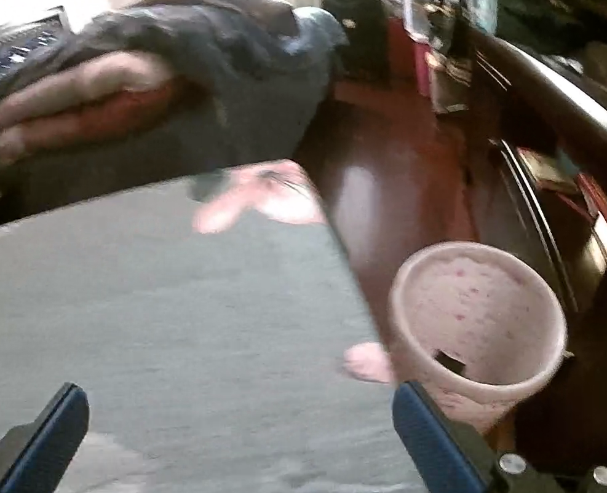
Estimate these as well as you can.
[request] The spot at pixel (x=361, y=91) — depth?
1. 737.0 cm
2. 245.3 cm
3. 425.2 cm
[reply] 2.
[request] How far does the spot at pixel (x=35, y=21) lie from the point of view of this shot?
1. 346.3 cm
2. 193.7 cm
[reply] 2.
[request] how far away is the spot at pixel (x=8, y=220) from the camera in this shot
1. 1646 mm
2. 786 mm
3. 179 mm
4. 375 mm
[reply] 2.
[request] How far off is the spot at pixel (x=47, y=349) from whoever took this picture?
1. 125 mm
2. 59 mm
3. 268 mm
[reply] 3.
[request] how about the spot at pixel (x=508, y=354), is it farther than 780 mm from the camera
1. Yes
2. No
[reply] 2.
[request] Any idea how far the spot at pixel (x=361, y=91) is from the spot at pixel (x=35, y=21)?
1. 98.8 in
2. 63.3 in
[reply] 1.
